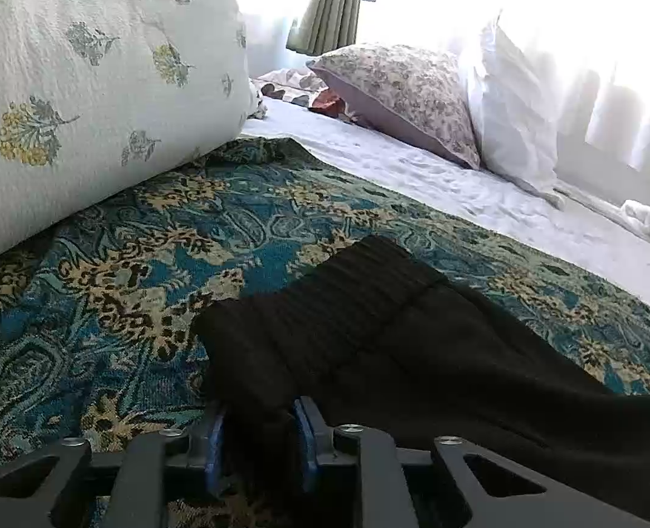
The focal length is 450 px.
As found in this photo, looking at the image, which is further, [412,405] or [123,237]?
[123,237]

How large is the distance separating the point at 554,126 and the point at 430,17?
2.484ft

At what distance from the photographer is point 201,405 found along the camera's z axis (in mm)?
164

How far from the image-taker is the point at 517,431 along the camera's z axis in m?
0.161

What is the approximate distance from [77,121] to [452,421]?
0.254 metres

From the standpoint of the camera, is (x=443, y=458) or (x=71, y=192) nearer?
(x=443, y=458)

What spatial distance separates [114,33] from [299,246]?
20.8cm

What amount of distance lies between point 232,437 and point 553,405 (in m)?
0.132

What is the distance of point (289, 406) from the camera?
14.5 centimetres

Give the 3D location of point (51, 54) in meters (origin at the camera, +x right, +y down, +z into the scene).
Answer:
(-0.158, -0.132, 0.215)

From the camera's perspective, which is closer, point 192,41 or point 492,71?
point 192,41

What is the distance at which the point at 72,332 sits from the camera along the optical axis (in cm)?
17.7

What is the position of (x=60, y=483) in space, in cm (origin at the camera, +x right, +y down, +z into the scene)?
(-4.7, 3.9, 6.4)

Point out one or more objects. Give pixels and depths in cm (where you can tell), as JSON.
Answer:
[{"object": "white sheet", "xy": [506, 200]}, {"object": "big floral pillow", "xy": [22, 91], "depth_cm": 19.4}, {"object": "purple-patterned pillow", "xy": [403, 97], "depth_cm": 89.6}]

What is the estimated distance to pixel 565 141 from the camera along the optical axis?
1334 millimetres

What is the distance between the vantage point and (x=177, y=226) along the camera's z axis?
30.4 cm

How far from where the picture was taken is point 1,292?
0.184m

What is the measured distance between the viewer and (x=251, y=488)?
0.437ft
